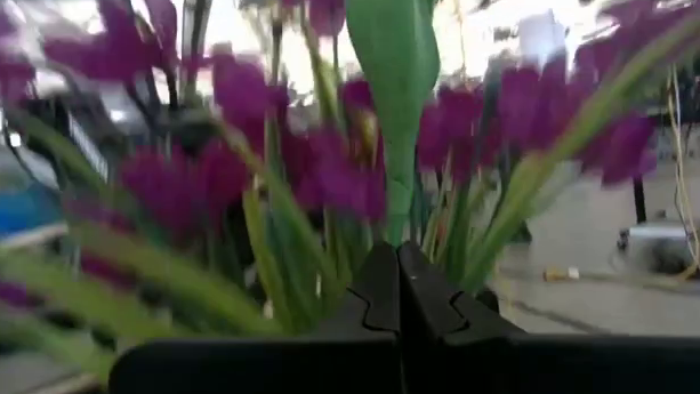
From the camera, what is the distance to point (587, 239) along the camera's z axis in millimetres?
2927

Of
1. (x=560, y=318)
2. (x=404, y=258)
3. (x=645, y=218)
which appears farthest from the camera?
(x=645, y=218)

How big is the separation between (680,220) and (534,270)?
103.4cm

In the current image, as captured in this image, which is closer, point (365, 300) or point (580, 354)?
point (580, 354)

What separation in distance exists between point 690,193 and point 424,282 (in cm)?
342.5

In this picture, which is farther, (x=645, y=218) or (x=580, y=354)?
(x=645, y=218)

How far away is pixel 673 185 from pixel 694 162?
0.705ft

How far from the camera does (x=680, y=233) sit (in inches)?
91.23

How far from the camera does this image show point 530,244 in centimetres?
309.3

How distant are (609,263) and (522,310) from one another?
0.893 m

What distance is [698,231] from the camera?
7.642 feet

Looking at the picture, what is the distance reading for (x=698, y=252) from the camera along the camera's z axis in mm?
2216

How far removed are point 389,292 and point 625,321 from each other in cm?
235.7

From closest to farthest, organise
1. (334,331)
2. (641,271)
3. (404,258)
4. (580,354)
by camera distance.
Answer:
1. (580,354)
2. (334,331)
3. (404,258)
4. (641,271)

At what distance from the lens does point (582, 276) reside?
94.02 inches

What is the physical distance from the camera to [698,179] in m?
2.503

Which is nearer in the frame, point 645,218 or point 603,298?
point 603,298

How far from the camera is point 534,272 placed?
8.524 feet

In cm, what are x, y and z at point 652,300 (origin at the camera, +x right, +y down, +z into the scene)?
(168.3, 57.8, 198.1)

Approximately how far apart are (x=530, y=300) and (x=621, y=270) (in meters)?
0.735

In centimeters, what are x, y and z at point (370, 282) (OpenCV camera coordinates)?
(0.4, 1.8, 7.7)

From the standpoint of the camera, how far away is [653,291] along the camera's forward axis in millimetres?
2064

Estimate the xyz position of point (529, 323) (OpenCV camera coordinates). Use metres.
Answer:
(0.988, 0.699, 1.991)
